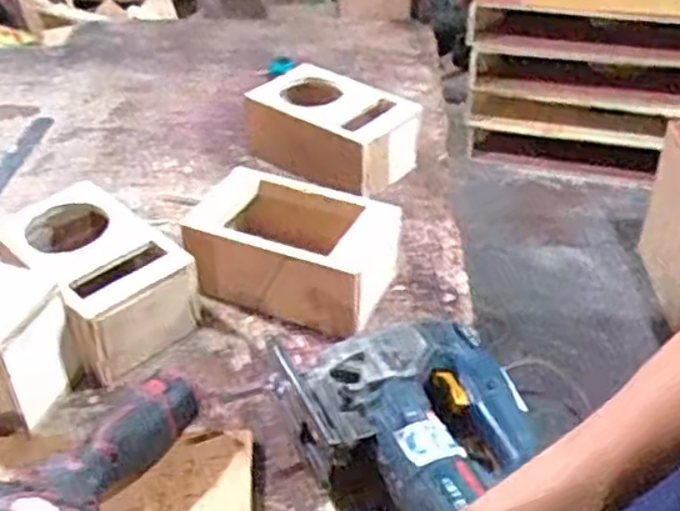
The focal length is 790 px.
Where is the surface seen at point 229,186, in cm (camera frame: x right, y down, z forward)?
(-11.6, -7.2, 82.5)

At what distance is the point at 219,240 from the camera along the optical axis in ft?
2.553

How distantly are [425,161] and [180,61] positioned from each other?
18.49 inches

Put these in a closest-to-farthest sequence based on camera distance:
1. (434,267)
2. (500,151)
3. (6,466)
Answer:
1. (6,466)
2. (434,267)
3. (500,151)

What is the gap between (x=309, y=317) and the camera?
782 mm

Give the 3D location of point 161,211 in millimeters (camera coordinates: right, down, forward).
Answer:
(-213, -52, 939)

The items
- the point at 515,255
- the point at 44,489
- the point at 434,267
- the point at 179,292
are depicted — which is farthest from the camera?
the point at 515,255

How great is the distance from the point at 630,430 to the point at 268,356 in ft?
1.317

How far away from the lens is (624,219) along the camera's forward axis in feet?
6.673

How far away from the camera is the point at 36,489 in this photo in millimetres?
574

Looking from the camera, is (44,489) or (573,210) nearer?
(44,489)

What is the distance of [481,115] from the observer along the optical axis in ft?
7.082

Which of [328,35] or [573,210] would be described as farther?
[573,210]

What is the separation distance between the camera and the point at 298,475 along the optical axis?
25.96 inches

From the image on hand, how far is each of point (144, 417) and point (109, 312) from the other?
11.6 centimetres

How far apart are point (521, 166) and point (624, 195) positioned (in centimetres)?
26.8

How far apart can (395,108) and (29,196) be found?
18.56 inches

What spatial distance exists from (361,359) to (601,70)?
1.649m

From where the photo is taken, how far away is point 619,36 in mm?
2085

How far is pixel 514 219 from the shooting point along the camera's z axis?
202.2 cm

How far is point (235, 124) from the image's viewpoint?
1094 mm

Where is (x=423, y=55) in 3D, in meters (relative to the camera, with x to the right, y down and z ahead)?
(0.125, -0.302, 1.204)

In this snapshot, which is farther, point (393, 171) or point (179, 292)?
point (393, 171)
